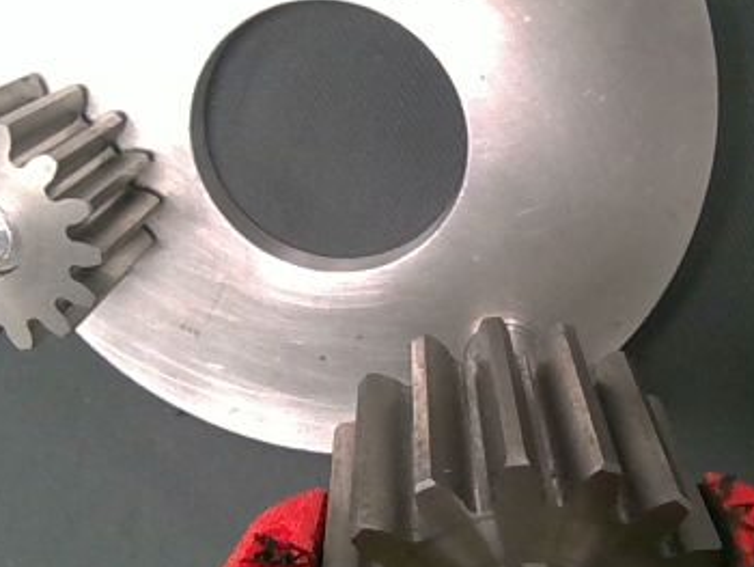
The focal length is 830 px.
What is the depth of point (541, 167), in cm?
15.0
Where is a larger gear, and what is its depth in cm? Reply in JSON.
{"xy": [518, 531], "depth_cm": 8.1}
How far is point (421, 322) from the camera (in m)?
0.164
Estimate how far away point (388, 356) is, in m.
0.168
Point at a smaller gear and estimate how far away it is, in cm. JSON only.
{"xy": [7, 208], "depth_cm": 12.7}
